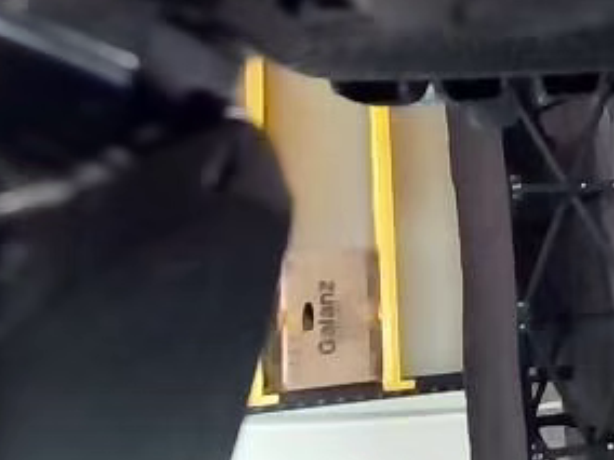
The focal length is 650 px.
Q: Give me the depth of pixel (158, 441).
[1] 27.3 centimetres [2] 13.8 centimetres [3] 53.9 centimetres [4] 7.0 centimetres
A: [4]
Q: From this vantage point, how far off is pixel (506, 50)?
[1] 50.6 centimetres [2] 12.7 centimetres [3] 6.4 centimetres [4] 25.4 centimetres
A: [3]
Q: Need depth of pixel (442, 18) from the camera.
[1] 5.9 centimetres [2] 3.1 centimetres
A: [1]
